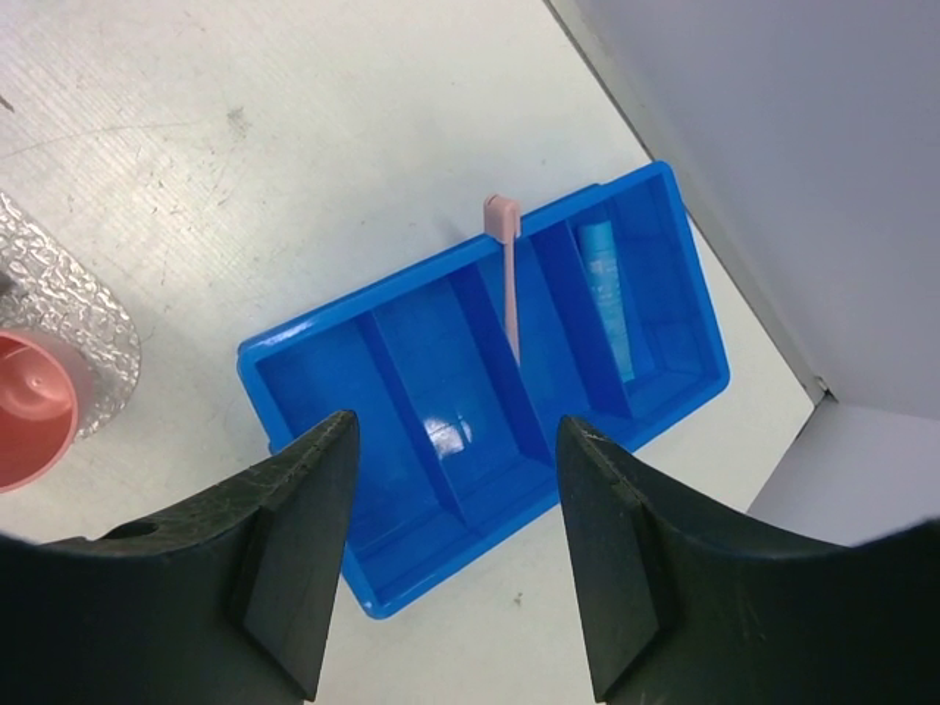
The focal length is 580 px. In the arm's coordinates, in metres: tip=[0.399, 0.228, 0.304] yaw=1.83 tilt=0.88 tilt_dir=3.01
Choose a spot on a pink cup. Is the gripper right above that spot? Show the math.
Pink cup: pixel (47, 382)
Spot straight below the gripper: (290, 347)
Offset right in the image ≈ -0.147 m
Offset up in the image ≈ -0.018 m
Image right, in the arm's axes = (cos(yaw), sin(yaw)) = (cos(1.83), sin(1.83)) = (-0.256, 0.967)
Image up, in the arm's axes = (-sin(yaw), cos(yaw)) = (-0.967, -0.256)
Move = offset right × image right + offset up × image up = -0.147 × (-0.256, 0.967) + (-0.018) × (-0.967, -0.256) = (0.055, -0.138) m
New position = tip + move = (0.399, 0.228) + (0.055, -0.138) = (0.454, 0.090) m
Length of the move = √(0.055² + (-0.138)²) = 0.149 m
Lined up (within 0.02 m)? 0.149 ≥ 0.02, so no
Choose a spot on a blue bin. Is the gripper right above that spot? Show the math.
Blue bin: pixel (409, 351)
Spot straight below the gripper: (290, 347)
Offset right in the image ≈ 0.089 m
Offset up in the image ≈ -0.006 m
Image right, in the arm's axes = (cos(yaw), sin(yaw)) = (cos(1.83), sin(1.83)) = (-0.256, 0.967)
Image up, in the arm's axes = (-sin(yaw), cos(yaw)) = (-0.967, -0.256)
Move = offset right × image right + offset up × image up = 0.089 × (-0.256, 0.967) + (-0.006) × (-0.967, -0.256) = (-0.017, 0.088) m
New position = tip + move = (0.399, 0.228) + (-0.017, 0.088) = (0.382, 0.316) m
Length of the move = √((-0.017)² + 0.088²) = 0.090 m
Lined up (within 0.02 m)? 0.090 ≥ 0.02, so no
